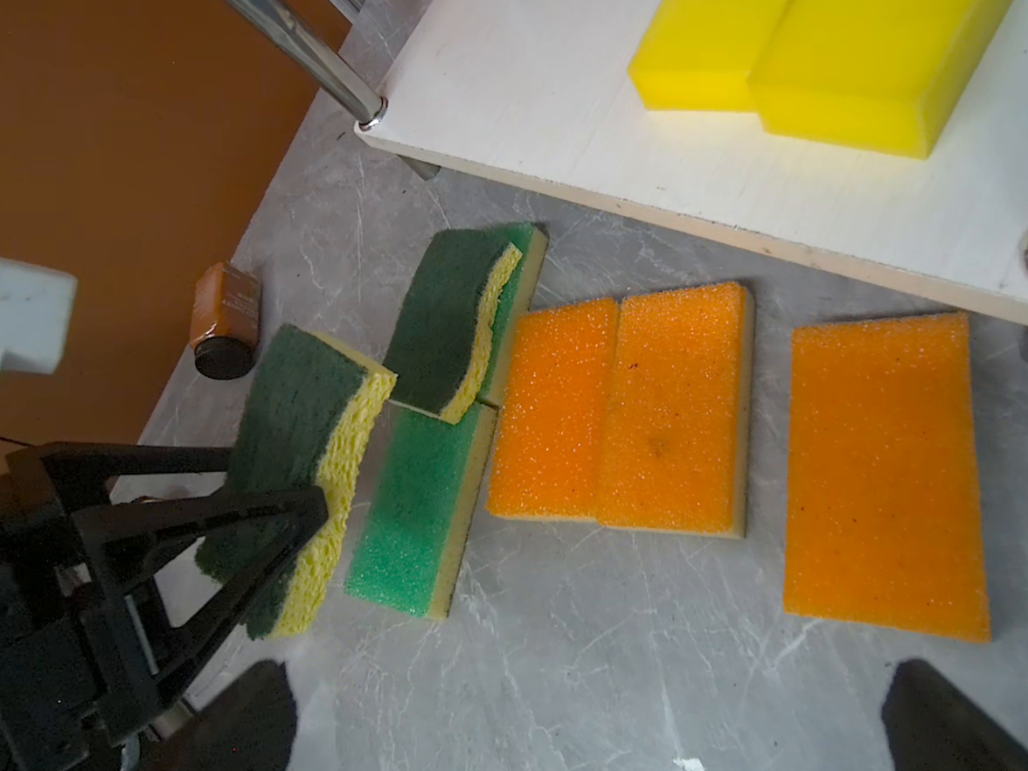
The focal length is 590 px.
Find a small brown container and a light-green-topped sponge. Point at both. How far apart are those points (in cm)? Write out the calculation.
Small brown container: pixel (228, 293), depth ≈ 55.6 cm
Light-green-topped sponge: pixel (409, 552), depth ≈ 34.0 cm
Gap in the image plane ≈ 28.9 cm
Depth gap = 55.6 − 34.0 = 21.6 cm
Total distance = √(gap in the image plane² + depth gap²) = √(28.9² + 21.6²) = 36.1 cm
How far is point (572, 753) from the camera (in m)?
0.268
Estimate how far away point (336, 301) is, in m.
0.514
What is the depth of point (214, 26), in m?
0.648
